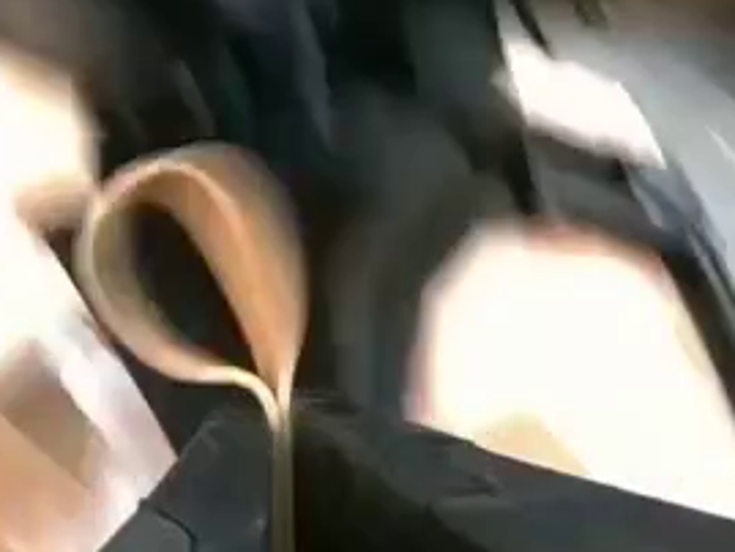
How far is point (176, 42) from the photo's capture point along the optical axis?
0.124 metres

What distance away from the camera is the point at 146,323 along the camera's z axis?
13.2cm

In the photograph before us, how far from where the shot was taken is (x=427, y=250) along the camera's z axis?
0.480 feet

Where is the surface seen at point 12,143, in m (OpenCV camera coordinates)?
(-0.152, -0.057, 0.358)

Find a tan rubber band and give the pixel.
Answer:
(176, 269)

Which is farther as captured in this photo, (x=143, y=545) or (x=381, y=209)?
(x=381, y=209)

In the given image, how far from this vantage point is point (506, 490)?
0.239ft

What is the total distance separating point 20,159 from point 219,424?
0.301 meters

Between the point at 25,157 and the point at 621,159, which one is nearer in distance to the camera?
the point at 25,157

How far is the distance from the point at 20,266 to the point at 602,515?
0.293 meters

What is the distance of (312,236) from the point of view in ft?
0.443

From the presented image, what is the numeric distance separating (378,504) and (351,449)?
0.039ft

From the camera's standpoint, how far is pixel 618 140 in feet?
2.003

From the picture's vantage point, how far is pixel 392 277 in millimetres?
138

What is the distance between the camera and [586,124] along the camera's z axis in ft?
1.989

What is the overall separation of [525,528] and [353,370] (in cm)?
6.7

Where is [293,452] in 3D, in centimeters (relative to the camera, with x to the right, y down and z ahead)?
(-0.8, 1.8, 9.1)

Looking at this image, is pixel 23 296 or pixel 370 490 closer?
pixel 370 490
